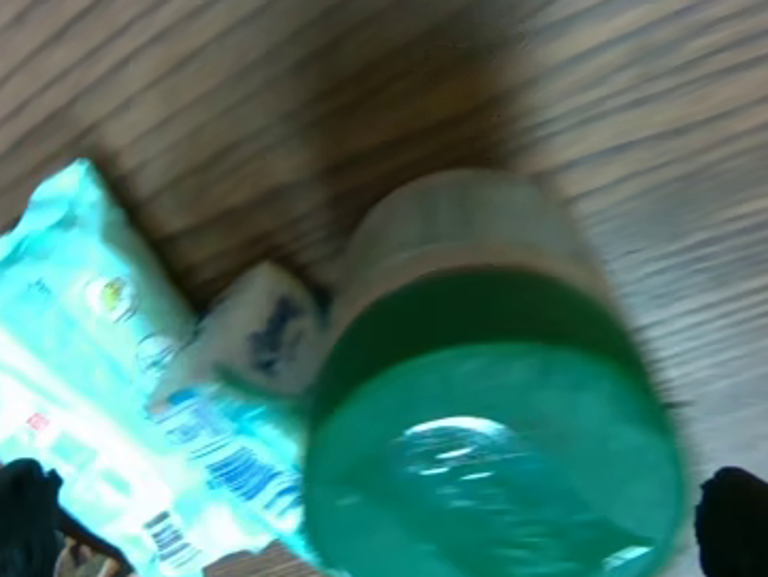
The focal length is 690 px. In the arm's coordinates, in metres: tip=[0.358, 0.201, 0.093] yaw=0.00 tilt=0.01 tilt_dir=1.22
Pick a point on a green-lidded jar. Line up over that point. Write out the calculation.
Green-lidded jar: pixel (494, 475)
Spot straight below the gripper: (395, 436)
Error right in the picture ≈ 0.016 m
Error up in the picture ≈ -0.008 m
Picture right, in the arm's axes = (cos(yaw), sin(yaw)) = (cos(0.00), sin(0.00)) = (1.000, 0.000)
Picture up, in the arm's axes = (-sin(yaw), cos(yaw)) = (0.000, 1.000)
Move = error right * picture right + error up * picture up = 0.016 * (1.000, 0.000) + (-0.008) * (0.000, 1.000) = (0.016, -0.008) m
Goal = tip + move = (0.358, 0.201) + (0.016, -0.008) = (0.374, 0.193) m
Length of the move = sqrt(0.016^2 + (-0.008)^2) = 0.018 m
Already lined up (within 0.02 m)? 0.018 < 0.02, so yes
